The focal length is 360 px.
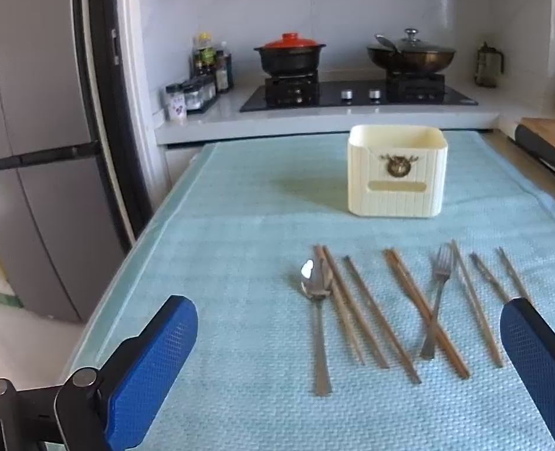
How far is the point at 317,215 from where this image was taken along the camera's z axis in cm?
61.1

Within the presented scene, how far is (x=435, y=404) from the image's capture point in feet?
0.937

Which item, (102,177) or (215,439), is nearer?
(215,439)

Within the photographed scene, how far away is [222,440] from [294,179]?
0.551m

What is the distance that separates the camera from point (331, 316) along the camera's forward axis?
1.355 ft

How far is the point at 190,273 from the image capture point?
1.681 feet

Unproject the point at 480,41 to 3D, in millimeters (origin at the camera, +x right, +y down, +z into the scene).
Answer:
(843, -789, 1223)

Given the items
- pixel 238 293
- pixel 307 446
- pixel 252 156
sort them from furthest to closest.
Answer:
pixel 252 156 > pixel 238 293 > pixel 307 446

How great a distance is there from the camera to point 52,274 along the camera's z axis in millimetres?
1287

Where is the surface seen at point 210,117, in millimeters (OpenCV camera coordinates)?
(-205, -310, 1024)

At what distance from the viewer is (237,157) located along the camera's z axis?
0.882 m

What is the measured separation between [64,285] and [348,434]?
139.8cm

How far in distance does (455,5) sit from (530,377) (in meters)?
1.589

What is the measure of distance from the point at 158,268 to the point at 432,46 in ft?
3.427

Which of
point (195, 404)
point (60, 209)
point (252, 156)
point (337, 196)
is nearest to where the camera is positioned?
point (195, 404)

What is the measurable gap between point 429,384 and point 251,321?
213 mm

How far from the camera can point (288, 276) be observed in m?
0.488

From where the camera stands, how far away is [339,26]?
4.235 feet

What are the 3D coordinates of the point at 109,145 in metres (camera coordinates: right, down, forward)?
(-0.497, -0.217, 0.958)

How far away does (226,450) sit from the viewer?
277 mm

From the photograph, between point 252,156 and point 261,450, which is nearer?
point 261,450

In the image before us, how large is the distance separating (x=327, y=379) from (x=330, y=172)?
19.96 inches

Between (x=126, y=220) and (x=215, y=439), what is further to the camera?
(x=126, y=220)
